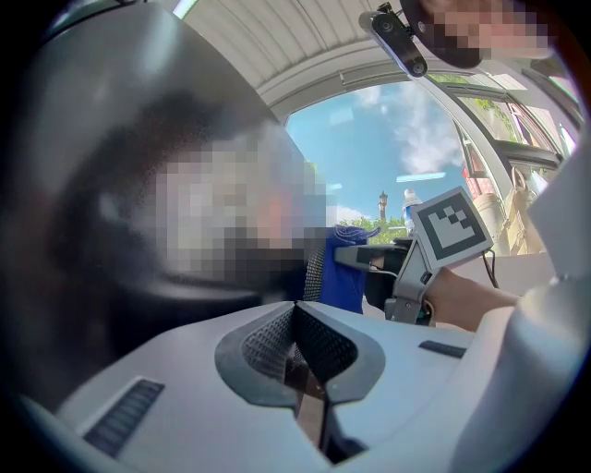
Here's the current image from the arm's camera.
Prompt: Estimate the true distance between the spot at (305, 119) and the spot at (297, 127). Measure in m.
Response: I get 0.16 m.

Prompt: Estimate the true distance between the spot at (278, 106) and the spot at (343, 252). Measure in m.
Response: I get 2.28 m.

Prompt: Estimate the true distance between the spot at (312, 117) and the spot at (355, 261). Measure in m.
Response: I get 1.94 m.

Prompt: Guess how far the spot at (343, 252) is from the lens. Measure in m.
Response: Its depth is about 0.20 m.

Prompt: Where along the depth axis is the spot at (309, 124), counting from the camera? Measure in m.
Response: It's about 1.41 m away.

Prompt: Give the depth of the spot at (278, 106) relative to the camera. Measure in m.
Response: 1.55 m from the camera.

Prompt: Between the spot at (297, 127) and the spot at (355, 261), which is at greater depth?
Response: I think the spot at (297, 127).

